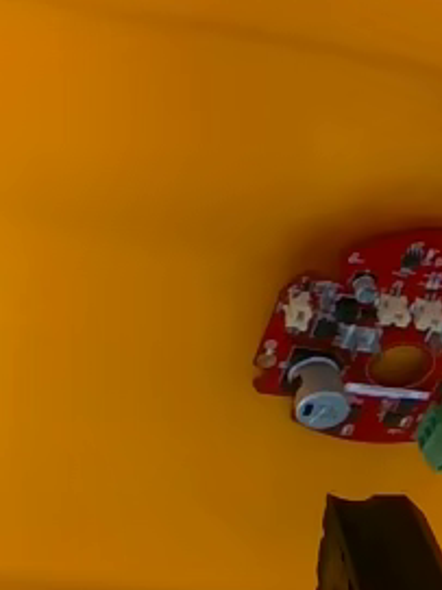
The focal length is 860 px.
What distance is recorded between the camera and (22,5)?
21.0 cm

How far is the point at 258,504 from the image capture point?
322 millimetres

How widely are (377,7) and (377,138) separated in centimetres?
8.8

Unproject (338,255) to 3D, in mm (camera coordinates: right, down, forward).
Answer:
(33, -12, 251)

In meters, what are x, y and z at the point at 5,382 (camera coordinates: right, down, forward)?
(-0.069, 0.027, 0.279)

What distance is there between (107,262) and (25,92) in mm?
59

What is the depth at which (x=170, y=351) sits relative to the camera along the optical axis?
0.28 m

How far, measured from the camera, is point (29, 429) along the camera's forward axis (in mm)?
291

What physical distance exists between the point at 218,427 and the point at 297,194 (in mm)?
90

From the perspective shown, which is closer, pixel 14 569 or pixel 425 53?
pixel 425 53

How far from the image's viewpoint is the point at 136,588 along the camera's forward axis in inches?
13.43

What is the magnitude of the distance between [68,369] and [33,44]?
108 millimetres

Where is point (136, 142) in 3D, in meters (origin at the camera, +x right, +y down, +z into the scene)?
(-0.024, -0.043, 0.236)

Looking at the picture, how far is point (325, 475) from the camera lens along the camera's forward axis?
31.8 centimetres

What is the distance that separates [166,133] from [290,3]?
85 mm

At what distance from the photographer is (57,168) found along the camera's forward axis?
23.8 centimetres

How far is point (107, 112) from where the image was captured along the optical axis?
23.0 centimetres

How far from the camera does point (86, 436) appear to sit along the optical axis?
296 mm

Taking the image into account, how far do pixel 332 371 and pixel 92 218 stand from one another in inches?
3.39
